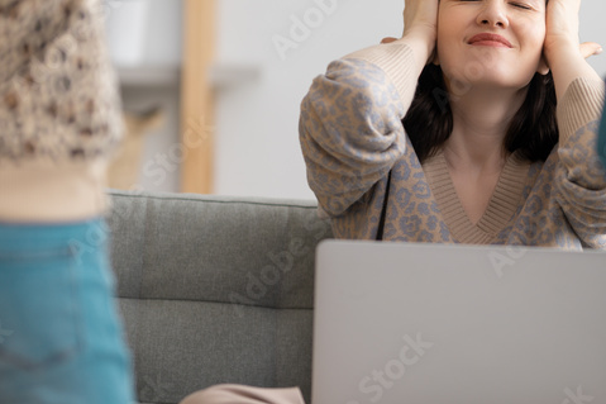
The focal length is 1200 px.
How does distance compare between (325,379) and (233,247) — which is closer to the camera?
(325,379)

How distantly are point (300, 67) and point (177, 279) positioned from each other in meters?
1.47

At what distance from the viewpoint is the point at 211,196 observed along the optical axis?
1806mm

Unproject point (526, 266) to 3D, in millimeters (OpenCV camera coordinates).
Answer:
(249, 72, 1321)

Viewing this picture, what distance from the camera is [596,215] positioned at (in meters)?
1.52

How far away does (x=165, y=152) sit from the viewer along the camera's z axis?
316cm

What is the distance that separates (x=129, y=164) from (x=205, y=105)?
239 millimetres

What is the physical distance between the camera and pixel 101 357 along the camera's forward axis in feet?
3.06

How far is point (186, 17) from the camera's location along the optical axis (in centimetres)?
303

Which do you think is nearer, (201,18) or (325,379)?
(325,379)

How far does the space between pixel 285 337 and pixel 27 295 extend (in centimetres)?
84

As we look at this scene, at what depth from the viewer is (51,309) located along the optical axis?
91cm

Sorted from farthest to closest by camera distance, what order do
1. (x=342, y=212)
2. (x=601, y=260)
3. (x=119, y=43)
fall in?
1. (x=119, y=43)
2. (x=342, y=212)
3. (x=601, y=260)

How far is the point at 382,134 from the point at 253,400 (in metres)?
0.37

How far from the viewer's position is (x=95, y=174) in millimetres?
978

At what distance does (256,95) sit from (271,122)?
0.08m

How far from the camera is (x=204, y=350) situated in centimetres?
172

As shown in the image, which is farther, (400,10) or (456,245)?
(400,10)

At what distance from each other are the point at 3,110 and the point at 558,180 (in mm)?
828

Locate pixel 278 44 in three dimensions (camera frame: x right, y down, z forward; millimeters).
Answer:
(-60, -404, 3132)

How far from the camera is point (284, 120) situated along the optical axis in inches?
124

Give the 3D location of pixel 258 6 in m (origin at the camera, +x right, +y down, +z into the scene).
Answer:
(-0.11, -0.50, 3.14)

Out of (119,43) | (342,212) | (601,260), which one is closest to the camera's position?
(601,260)
